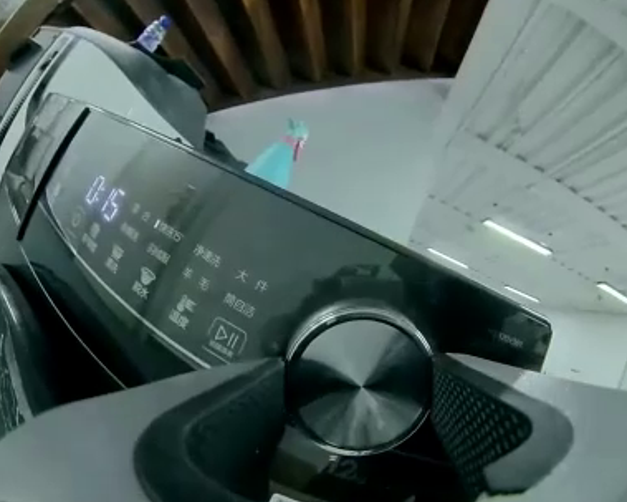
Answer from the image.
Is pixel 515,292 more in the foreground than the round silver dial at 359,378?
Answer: no
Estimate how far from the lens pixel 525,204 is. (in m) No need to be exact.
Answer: I'd say 2.51m.
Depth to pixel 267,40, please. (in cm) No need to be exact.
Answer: The camera is 124cm from pixel 267,40.
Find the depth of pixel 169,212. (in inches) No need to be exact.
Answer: It's roughly 5in from the lens.
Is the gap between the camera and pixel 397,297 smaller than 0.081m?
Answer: no
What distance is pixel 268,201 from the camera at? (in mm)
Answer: It's about 125mm away.
